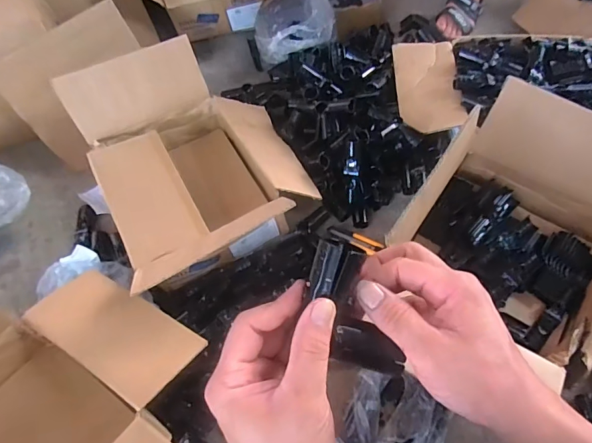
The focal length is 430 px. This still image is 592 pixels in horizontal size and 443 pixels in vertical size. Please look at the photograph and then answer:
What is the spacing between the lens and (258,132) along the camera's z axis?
929 mm

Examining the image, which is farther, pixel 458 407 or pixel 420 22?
pixel 420 22

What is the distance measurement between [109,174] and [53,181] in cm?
25.7

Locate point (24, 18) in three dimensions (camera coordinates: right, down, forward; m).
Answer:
(-0.547, -0.411, 0.918)

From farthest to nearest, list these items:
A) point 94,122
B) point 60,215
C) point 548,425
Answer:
point 60,215, point 94,122, point 548,425

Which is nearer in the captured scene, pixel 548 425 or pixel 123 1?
pixel 548 425

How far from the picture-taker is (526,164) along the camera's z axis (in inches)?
29.84

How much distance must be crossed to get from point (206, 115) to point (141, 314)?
47.4 cm

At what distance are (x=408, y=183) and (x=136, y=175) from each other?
1.778 feet

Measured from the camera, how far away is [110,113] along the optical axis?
89.7 centimetres

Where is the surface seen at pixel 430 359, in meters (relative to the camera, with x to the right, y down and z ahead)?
(0.083, 0.085, 0.260)

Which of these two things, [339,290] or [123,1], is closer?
[339,290]

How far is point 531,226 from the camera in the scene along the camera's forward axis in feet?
2.514

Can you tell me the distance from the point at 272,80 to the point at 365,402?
820 millimetres

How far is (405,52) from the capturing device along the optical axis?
1011 mm

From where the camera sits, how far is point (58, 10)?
1.099 meters

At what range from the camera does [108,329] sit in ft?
2.263

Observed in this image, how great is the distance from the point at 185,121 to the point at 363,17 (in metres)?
0.554

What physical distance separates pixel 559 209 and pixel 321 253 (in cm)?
66.4

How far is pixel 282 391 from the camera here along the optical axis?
0.869 feet

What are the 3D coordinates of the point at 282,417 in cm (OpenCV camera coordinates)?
(-0.8, 11.7, 25.7)

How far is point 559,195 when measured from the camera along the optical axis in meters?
0.754

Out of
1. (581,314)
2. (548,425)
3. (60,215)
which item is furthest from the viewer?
(60,215)
